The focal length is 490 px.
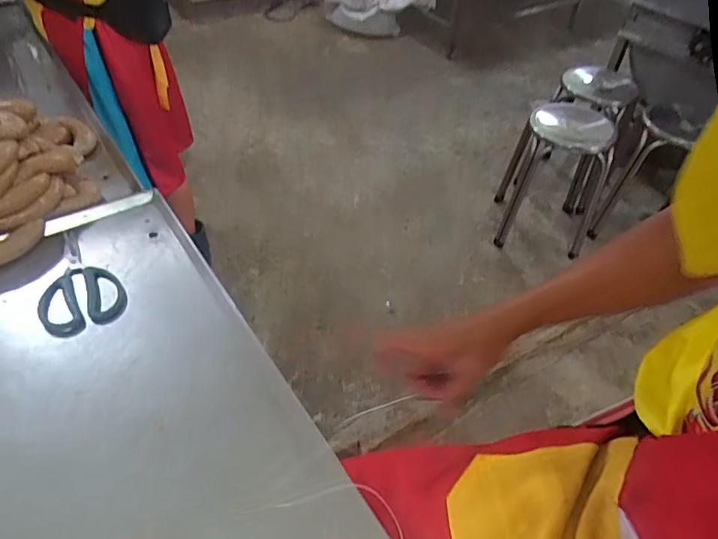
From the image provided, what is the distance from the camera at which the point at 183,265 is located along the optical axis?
706mm

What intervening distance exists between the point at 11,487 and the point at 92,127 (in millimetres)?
642

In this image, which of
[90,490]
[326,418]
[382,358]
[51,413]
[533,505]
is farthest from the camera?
[382,358]

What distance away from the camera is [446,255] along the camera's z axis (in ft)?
6.244

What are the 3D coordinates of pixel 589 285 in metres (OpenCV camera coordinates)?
(0.228, 0.016, 0.490)

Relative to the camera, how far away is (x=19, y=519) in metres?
0.475

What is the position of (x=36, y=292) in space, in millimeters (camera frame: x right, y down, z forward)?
(-427, 30, 654)

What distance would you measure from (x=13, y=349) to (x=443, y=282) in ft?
4.547

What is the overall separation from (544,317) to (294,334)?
3.909 ft

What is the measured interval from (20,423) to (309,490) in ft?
1.078

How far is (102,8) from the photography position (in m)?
1.094

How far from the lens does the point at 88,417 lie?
557 millimetres

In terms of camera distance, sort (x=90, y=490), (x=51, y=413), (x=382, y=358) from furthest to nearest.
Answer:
1. (x=382, y=358)
2. (x=51, y=413)
3. (x=90, y=490)

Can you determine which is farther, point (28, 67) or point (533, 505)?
point (28, 67)

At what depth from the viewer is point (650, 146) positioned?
5.384 feet

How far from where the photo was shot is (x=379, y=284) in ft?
5.910

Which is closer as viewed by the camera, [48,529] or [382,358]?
[48,529]

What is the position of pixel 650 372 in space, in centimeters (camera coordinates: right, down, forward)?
(27.4, 9.7, 46.5)

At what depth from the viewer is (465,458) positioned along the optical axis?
1.700ft

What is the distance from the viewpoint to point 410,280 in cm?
179.9

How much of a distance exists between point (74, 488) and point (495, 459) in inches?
16.74

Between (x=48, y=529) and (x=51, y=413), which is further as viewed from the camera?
(x=51, y=413)

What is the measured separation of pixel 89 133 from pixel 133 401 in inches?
21.53
